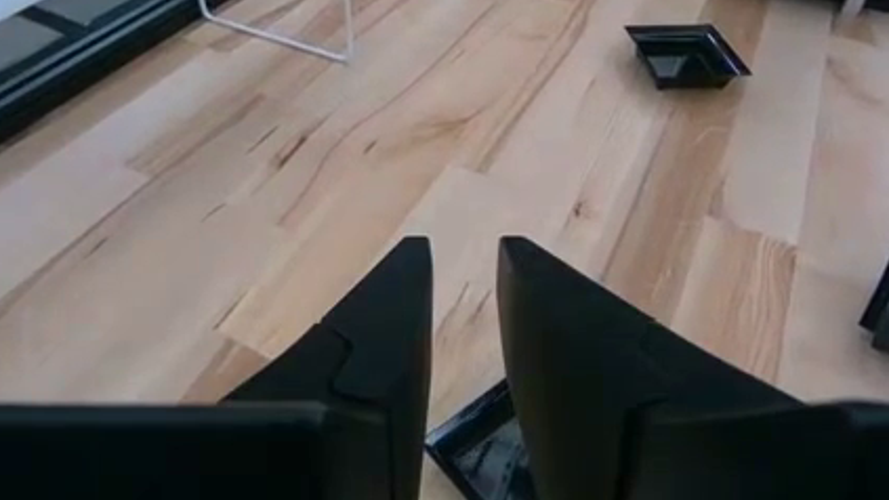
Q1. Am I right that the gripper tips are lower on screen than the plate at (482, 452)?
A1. No

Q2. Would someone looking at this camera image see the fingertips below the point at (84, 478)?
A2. No

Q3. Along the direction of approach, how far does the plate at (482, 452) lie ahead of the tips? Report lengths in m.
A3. Around 0.096 m

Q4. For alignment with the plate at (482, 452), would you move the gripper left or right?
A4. Right

